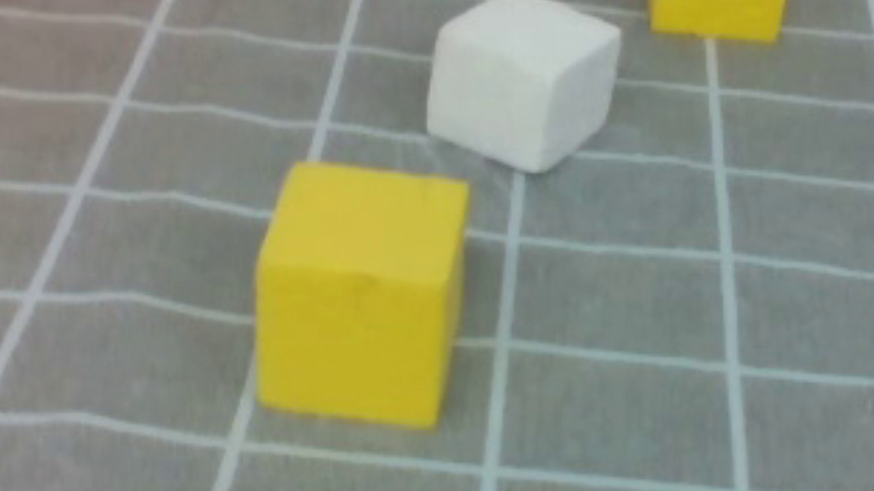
Before I pick it up, is the yellow cube @ (361, 258) wider than 0.017m? Answer yes or no.
yes
